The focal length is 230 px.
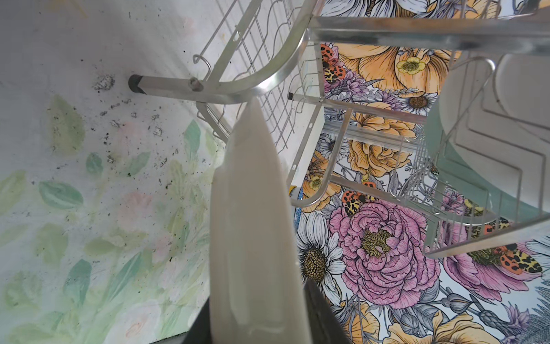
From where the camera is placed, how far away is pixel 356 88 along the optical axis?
77.8cm

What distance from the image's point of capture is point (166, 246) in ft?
1.037

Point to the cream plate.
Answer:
(255, 232)

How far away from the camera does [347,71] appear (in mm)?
732

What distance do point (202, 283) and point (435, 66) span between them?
730 mm

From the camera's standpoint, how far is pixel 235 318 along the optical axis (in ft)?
0.217

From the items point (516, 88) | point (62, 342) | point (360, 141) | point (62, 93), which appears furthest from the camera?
point (360, 141)

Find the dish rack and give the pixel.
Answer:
(267, 82)

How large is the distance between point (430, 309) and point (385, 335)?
6.06 inches

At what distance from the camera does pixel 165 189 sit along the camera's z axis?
0.287 m

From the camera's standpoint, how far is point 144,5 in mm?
204

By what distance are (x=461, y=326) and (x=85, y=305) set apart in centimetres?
91.4

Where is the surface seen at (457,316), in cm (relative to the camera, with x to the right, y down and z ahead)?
(53.2, 39.3, 71.4)

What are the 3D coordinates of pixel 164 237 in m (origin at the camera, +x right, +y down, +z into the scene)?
(-0.149, 0.081, 0.308)

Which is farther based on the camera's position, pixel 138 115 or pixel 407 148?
pixel 407 148

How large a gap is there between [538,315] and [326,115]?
32.68 inches

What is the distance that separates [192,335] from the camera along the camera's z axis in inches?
2.64

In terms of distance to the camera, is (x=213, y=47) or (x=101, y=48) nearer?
(x=101, y=48)

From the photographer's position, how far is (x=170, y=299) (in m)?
0.355
